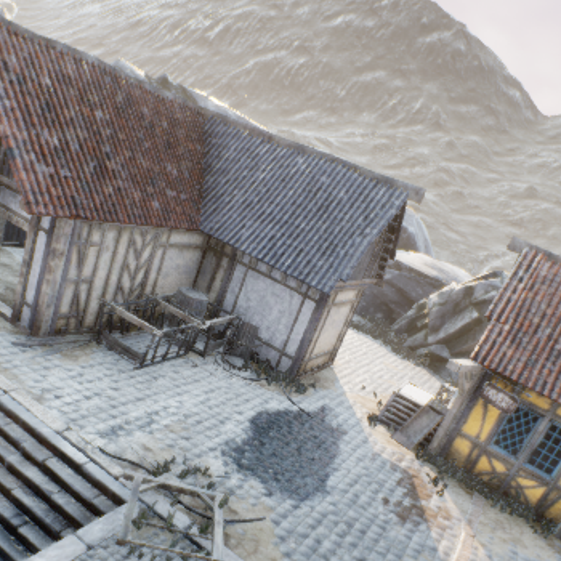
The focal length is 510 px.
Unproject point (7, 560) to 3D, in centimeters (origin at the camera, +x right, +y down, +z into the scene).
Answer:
(-402, 412, 702)

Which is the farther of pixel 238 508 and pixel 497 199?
pixel 497 199

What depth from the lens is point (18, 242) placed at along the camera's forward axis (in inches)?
664

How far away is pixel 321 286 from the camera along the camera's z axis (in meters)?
13.0

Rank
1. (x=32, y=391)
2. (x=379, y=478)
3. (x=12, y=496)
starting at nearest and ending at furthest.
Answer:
(x=12, y=496) < (x=32, y=391) < (x=379, y=478)

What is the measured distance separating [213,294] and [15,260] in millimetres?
6067

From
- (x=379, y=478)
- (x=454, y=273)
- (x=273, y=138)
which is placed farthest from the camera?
(x=454, y=273)

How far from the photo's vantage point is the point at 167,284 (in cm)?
1469

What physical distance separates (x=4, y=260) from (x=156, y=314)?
4.86 meters

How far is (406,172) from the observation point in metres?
75.5

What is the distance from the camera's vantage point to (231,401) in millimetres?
12028

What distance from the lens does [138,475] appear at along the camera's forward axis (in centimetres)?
801

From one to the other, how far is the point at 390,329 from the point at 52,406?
1784 cm

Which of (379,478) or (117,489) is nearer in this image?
(117,489)

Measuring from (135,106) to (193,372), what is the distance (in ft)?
23.6

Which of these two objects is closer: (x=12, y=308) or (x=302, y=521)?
(x=302, y=521)

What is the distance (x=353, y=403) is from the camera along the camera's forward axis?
577 inches

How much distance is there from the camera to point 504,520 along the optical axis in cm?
1128

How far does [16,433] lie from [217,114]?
1195cm

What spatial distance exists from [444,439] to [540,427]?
2.29m

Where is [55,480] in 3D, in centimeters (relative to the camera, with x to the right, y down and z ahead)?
(-365, 325, 793)

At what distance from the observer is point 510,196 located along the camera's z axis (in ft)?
249

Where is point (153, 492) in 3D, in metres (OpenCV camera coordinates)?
(-2.06, 3.46, 7.91)
